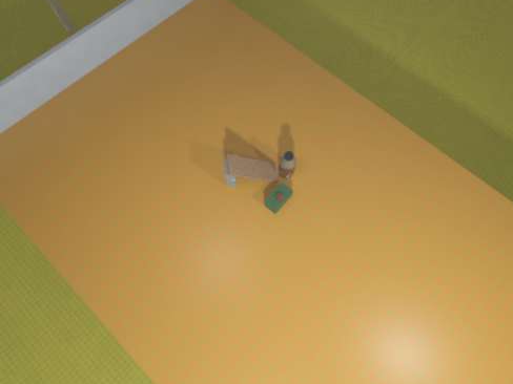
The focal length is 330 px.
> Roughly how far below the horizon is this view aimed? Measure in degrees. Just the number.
68
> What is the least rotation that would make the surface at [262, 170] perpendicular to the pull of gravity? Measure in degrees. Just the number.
35
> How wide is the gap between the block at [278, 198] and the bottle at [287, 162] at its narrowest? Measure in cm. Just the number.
3.4
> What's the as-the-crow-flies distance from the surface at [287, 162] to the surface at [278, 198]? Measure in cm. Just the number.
12.2
